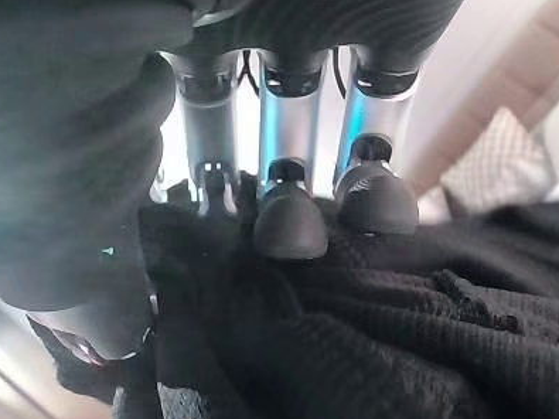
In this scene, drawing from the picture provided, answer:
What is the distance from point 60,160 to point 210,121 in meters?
0.077

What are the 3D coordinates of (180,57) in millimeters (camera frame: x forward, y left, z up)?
(115, 25, 37)

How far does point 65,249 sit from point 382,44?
0.244 ft

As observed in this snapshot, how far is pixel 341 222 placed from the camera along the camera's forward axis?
0.127m

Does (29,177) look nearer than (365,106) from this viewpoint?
Yes

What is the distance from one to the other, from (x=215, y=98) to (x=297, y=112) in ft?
0.076

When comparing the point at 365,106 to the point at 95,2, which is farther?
the point at 365,106

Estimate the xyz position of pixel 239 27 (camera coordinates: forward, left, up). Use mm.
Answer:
(93, 8, 35)

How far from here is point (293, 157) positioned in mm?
140

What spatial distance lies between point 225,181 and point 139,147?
0.244 ft

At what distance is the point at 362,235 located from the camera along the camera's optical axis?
123 millimetres

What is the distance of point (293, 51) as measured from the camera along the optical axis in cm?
10.1

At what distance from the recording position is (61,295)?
2.93 inches

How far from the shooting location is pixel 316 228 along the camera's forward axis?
4.58 inches

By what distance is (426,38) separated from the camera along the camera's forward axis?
10.1cm

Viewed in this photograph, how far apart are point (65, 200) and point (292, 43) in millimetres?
58

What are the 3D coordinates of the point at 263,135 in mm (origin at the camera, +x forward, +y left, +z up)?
(139, 5, 22)

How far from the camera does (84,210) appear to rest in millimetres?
65

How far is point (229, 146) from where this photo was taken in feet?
0.458

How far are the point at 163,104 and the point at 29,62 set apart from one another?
0.022 metres
